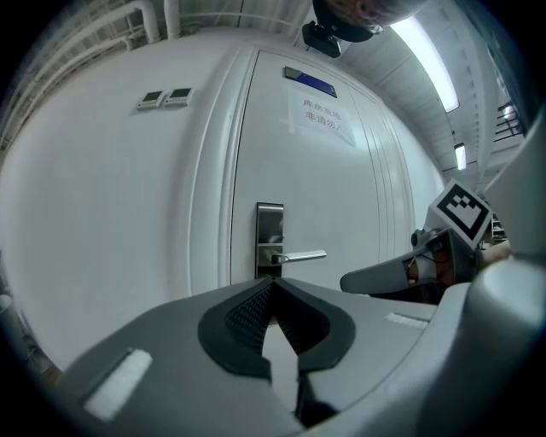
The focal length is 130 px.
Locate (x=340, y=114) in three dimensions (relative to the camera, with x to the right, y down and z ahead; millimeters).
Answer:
(305, -460, 450)

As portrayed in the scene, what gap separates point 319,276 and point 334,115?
0.63 metres

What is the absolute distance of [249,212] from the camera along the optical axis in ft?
1.01

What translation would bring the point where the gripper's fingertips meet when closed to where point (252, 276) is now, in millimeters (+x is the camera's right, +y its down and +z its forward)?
(-57, 94, 187)

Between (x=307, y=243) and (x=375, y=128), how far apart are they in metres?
0.79

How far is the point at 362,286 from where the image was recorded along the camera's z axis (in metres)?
0.11

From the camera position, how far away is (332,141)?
1.344ft

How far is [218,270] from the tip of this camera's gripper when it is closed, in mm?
220

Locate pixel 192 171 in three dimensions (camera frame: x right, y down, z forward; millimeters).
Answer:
(-186, -104, 261)

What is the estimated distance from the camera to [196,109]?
10.94 inches

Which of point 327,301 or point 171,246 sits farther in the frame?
point 171,246

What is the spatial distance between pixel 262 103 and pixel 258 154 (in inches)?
8.20

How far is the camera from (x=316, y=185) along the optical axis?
1.213 ft

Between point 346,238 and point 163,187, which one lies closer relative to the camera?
point 163,187

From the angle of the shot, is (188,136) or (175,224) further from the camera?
(188,136)

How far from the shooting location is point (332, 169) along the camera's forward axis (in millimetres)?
394

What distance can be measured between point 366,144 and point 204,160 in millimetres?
663

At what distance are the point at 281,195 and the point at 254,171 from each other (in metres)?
0.10

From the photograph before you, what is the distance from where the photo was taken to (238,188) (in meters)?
0.31

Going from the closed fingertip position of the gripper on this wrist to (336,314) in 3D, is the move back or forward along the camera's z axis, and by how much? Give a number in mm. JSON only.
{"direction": "back", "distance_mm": 57}

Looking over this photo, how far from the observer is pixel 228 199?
0.29 meters

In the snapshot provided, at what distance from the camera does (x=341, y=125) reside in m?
0.44

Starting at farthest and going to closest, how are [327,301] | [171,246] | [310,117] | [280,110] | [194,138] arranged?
[310,117]
[280,110]
[194,138]
[171,246]
[327,301]

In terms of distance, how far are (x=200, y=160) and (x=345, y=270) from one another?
1.723ft

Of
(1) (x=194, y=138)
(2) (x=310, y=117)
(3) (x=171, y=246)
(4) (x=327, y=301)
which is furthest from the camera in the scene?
(2) (x=310, y=117)

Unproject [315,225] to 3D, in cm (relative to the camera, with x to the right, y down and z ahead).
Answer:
(12.0, 2.5, 35.6)

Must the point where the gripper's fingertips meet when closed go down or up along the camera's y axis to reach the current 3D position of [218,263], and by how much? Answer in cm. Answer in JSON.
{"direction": "down", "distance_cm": 5.3}
